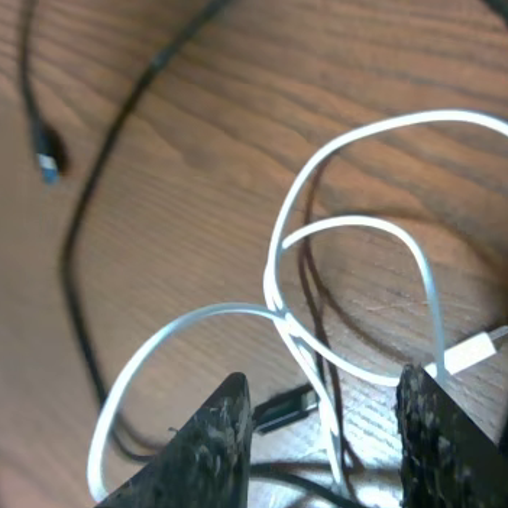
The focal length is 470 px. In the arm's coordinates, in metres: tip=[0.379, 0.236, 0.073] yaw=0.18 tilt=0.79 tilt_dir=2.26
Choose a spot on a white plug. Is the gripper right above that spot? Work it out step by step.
White plug: pixel (476, 348)
Going straight down, the gripper lands at: (414, 399)
Error right in the picture: about 0.023 m
Error up in the picture: about 0.017 m
Picture right, in the arm's axes = (cos(yaw), sin(yaw)) = (cos(0.18), sin(0.18)) = (0.984, 0.179)
Picture up, in the arm's axes = (-sin(yaw), cos(yaw)) = (-0.179, 0.984)
Move = error right * picture right + error up * picture up = 0.023 * (0.984, 0.179) + 0.017 * (-0.179, 0.984) = (0.020, 0.021) m
New position = tip + move = (0.379, 0.236) + (0.020, 0.021) = (0.399, 0.257) m
Distance to move = sqrt(0.020^2 + 0.021^2) = 0.029 m
Lined up (within 0.02 m)? 0.029 >= 0.02, so no
